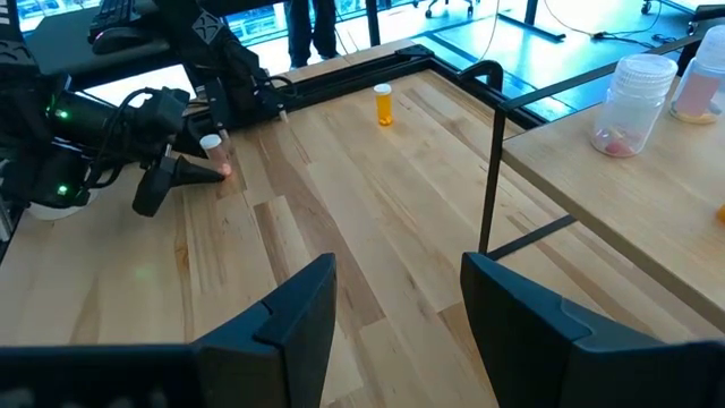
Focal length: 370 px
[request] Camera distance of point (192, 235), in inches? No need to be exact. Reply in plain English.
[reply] Relative to the camera, point (192, 235) sits at a depth of 18 inches.
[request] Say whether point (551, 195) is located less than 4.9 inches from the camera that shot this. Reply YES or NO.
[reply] NO
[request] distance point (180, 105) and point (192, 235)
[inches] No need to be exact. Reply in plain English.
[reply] The direct distance between point (180, 105) and point (192, 235) works out to 6 inches.
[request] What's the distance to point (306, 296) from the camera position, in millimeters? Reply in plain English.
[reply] Looking through the camera, point (306, 296) is about 76 millimeters away.
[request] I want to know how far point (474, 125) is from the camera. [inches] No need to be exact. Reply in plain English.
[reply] Looking through the camera, point (474, 125) is about 22 inches away.
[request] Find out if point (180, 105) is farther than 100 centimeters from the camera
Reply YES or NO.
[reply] NO
